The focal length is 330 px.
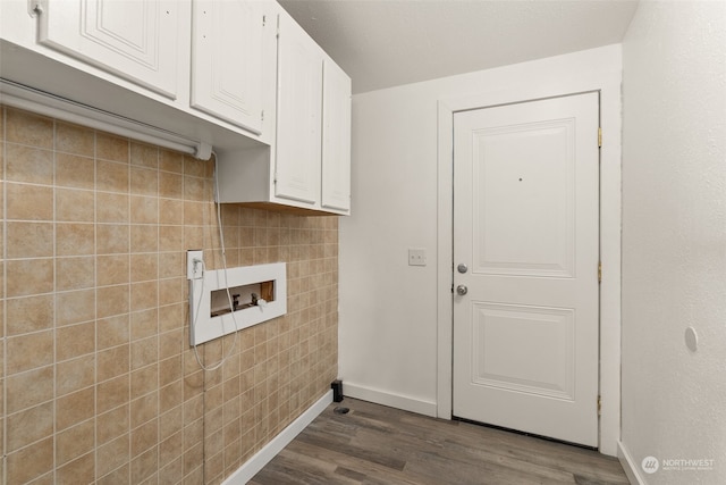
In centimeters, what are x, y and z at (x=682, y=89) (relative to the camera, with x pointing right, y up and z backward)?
(118, 56, -120)

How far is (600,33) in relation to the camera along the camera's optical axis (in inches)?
70.4

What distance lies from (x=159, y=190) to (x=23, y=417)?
0.79 m

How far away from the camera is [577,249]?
1.96 metres

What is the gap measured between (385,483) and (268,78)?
2.00 meters

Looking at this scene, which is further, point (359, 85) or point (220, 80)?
point (359, 85)

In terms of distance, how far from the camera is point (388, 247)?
96.7 inches

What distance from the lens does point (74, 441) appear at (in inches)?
40.3

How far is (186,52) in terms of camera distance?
1.00 m

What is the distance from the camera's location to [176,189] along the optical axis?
1328mm

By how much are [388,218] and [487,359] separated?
1.18 m

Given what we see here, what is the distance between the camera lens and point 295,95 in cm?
153

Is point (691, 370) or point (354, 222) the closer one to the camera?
point (691, 370)

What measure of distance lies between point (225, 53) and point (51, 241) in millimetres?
806

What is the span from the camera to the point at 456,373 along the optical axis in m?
2.25

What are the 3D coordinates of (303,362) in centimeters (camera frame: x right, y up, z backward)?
(-39, -79, -215)

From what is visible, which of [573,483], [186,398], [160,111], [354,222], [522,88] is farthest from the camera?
[354,222]

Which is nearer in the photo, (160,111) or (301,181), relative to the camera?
(160,111)

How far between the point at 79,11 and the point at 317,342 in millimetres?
2023

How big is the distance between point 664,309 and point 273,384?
1.90m

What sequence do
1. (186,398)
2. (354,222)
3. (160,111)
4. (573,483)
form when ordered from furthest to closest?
1. (354,222)
2. (573,483)
3. (186,398)
4. (160,111)

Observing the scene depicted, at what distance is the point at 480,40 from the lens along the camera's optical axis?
73.6 inches

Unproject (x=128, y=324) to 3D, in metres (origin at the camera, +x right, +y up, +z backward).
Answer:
(-0.84, -0.29, -1.16)
